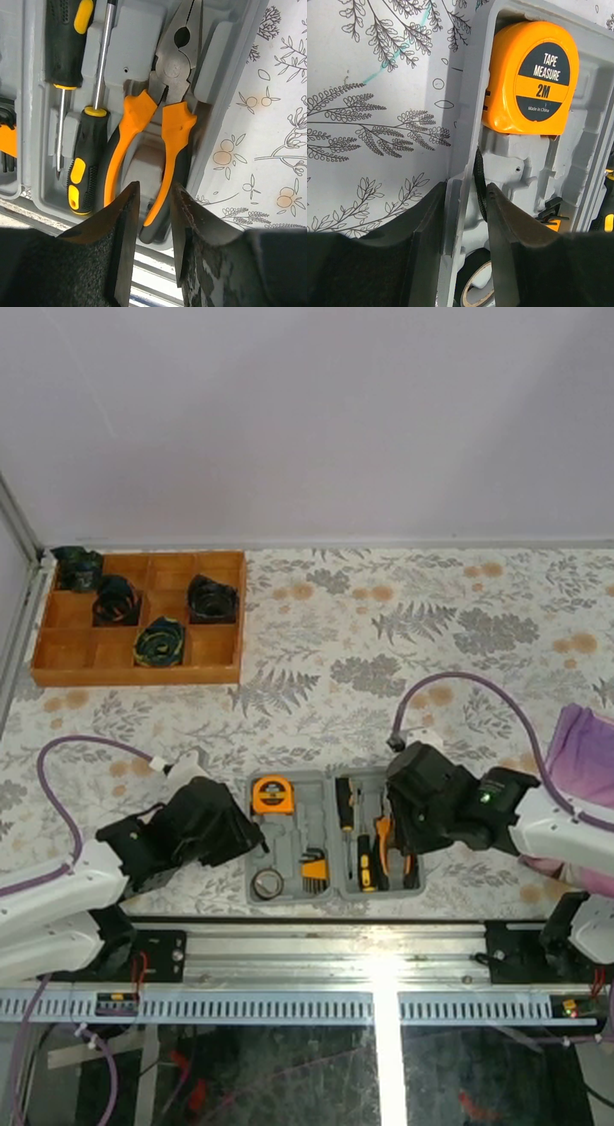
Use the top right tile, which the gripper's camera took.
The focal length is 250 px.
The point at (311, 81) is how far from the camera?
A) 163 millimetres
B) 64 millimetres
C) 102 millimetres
C
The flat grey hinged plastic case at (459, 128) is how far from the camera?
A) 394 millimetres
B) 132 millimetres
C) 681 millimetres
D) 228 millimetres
B
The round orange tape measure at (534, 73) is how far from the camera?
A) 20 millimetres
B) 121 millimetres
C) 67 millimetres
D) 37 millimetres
B
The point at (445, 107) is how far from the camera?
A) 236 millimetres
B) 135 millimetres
B
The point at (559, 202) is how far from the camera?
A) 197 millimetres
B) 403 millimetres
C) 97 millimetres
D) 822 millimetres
A
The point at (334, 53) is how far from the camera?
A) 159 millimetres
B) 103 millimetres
B
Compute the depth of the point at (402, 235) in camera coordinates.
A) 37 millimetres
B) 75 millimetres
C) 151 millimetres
B
